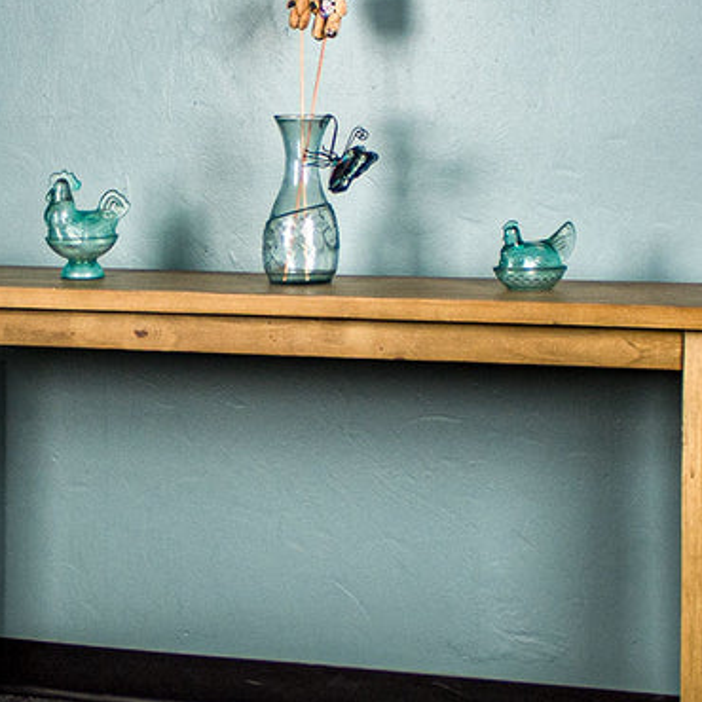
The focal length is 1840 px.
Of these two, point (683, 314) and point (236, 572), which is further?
point (236, 572)

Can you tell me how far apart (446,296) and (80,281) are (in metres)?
0.64

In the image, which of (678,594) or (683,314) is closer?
(683,314)

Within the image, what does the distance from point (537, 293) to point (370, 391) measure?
495mm

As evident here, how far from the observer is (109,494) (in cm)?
345

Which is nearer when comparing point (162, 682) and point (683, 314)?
point (683, 314)

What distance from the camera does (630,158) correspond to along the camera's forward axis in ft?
10.3

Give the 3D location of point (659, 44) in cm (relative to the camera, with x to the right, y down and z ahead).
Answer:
(51, -51, 313)

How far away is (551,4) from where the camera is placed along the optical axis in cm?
317

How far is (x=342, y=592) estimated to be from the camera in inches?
132

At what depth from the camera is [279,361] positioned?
335 centimetres

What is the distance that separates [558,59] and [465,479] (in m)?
0.74

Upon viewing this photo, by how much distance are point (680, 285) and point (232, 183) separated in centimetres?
82

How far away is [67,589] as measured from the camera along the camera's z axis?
3481mm

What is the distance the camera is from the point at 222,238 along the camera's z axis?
3.35 meters

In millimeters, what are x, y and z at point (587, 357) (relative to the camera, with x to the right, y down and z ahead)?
(352, 11, 2769)

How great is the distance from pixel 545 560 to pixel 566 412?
27cm

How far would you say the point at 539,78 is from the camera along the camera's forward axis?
318cm

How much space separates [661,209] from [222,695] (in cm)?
119

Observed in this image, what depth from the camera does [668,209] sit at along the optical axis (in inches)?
124

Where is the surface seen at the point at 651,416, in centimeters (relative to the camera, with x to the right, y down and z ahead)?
(51, 11, 317)
